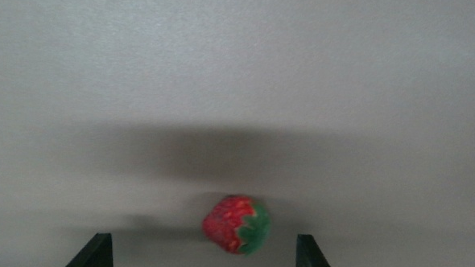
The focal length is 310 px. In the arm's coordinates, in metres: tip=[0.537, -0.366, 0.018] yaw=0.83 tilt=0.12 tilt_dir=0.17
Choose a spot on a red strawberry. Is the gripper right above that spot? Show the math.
Red strawberry: pixel (237, 223)
Spot straight below the gripper: (204, 224)
Error right in the image ≈ 0.018 m
Error up in the image ≈ 0.004 m
Image right, in the arm's axes = (cos(yaw), sin(yaw)) = (cos(0.83), sin(0.83)) = (0.675, 0.738)
Image up, in the arm's axes = (-sin(yaw), cos(yaw)) = (-0.738, 0.675)
Move = error right · image right + error up · image up = 0.018 · (0.675, 0.738) + 0.004 · (-0.738, 0.675) = (0.009, 0.016) m
Target = tip + move = (0.537, -0.366) + (0.009, 0.016) = (0.546, -0.350) m
Length of the move = √(0.009² + 0.016²) = 0.018 m
Lined up (within 0.02 m)? 0.018 < 0.02, so yes
